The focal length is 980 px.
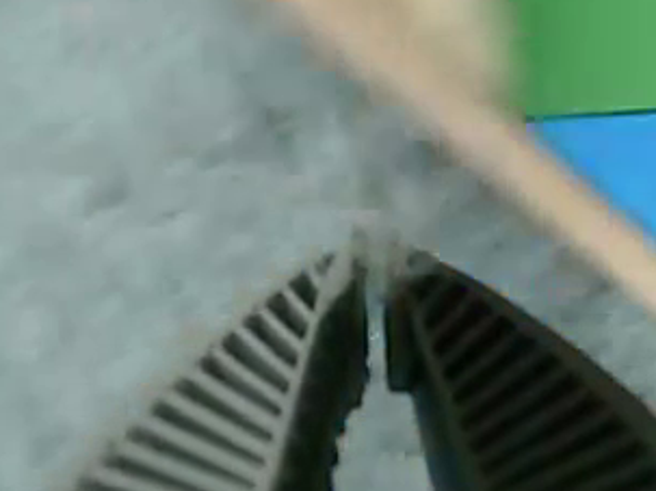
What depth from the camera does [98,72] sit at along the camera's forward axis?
0.199 m

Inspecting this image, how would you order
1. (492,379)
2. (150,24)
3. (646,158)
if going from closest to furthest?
1. (492,379)
2. (646,158)
3. (150,24)

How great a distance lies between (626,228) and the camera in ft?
0.584

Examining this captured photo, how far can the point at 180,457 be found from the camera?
0.095m

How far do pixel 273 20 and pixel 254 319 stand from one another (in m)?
0.093

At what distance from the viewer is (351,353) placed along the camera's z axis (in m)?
0.121

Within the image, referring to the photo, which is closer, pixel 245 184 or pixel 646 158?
pixel 646 158

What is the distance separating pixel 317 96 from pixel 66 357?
0.241 ft

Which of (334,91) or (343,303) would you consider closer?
(343,303)

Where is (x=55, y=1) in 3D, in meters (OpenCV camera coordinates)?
(-0.053, -0.048, 0.198)

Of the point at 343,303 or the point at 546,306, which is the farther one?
the point at 546,306

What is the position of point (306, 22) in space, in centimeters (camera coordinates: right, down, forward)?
(-0.4, -4.2, 18.2)

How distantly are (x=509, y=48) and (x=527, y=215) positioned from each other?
3.4 cm

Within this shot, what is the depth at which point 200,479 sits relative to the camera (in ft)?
0.300

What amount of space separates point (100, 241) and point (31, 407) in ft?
0.122

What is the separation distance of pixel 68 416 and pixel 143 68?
0.072 meters

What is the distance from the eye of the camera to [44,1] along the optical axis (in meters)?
0.198

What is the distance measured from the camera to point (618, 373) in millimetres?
190

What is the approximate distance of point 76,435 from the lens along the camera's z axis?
0.212 m

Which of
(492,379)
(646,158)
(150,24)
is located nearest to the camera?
(492,379)

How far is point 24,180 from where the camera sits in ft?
0.674

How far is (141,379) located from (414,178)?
2.70 inches

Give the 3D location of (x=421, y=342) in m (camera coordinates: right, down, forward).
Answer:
(0.011, 0.011, 0.112)
